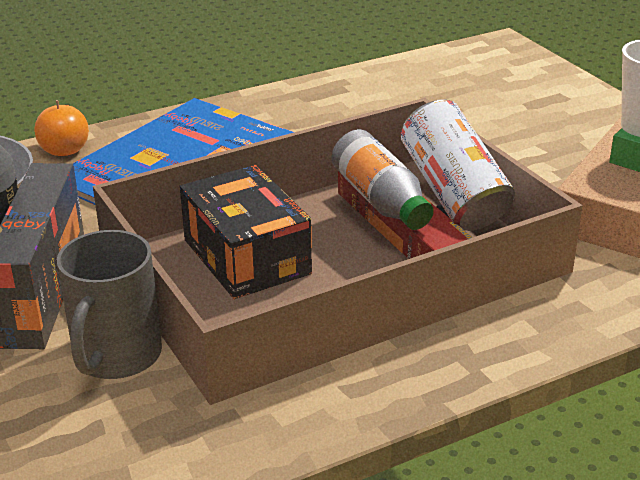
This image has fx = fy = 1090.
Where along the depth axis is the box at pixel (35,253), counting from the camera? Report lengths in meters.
0.918
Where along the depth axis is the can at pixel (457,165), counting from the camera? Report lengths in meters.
1.033
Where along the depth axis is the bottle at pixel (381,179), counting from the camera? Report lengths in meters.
1.027
